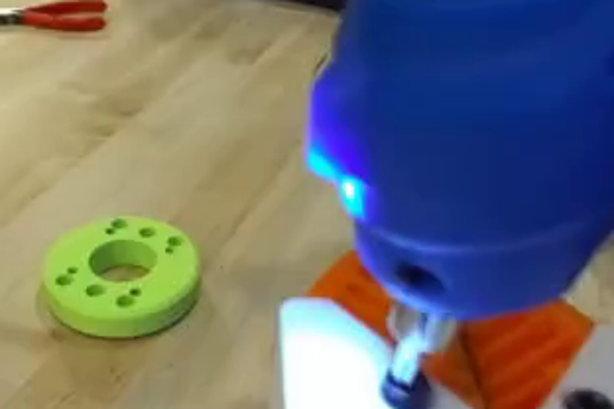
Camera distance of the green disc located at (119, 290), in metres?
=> 0.389
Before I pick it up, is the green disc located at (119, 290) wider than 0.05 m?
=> Yes.
